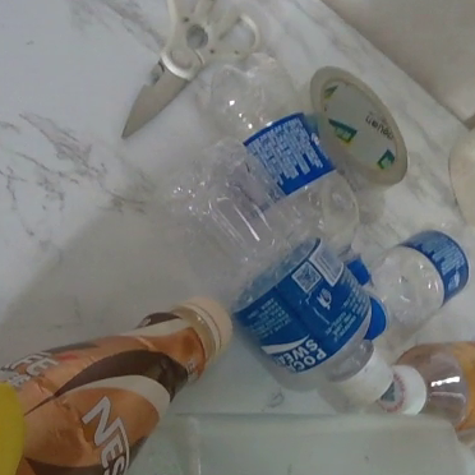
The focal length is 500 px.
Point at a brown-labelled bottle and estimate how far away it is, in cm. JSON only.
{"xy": [91, 425], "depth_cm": 16.1}
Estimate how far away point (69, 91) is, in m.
0.279
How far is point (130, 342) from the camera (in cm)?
19.8
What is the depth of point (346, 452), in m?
0.222
